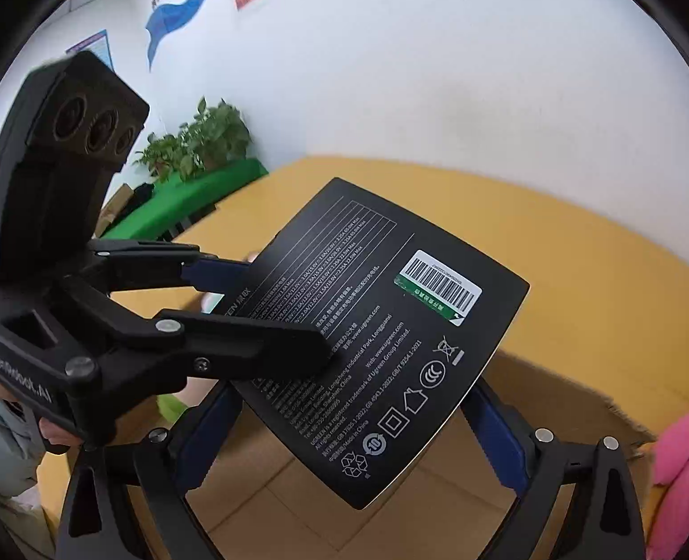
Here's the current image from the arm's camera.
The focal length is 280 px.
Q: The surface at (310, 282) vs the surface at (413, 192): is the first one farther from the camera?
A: no
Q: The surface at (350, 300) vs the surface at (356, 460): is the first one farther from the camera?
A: yes
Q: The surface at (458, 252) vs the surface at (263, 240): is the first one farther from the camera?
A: no
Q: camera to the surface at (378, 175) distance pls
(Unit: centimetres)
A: 67.7 cm
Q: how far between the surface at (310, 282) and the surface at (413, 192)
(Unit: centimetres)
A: 52.5 cm
